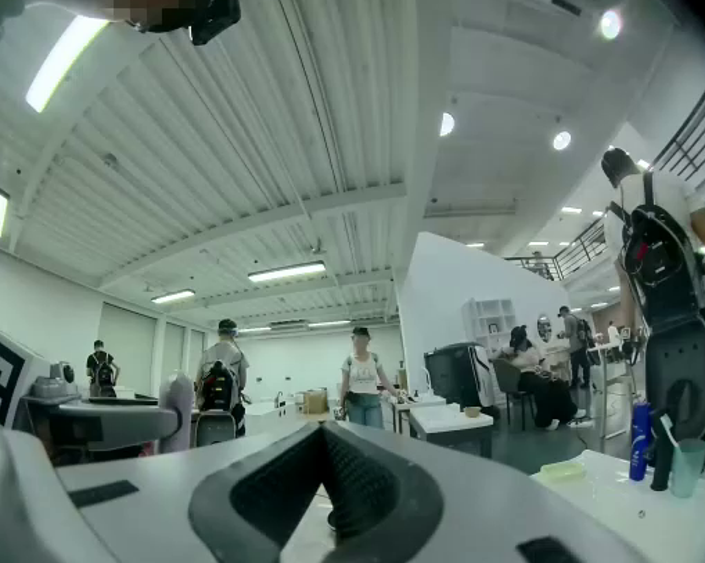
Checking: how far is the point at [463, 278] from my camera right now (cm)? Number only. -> 366
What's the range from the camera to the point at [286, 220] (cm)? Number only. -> 200
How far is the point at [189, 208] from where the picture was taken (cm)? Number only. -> 176
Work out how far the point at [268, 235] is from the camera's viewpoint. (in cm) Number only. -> 242
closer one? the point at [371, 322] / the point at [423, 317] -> point at [423, 317]
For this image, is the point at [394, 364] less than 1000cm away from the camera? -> Yes
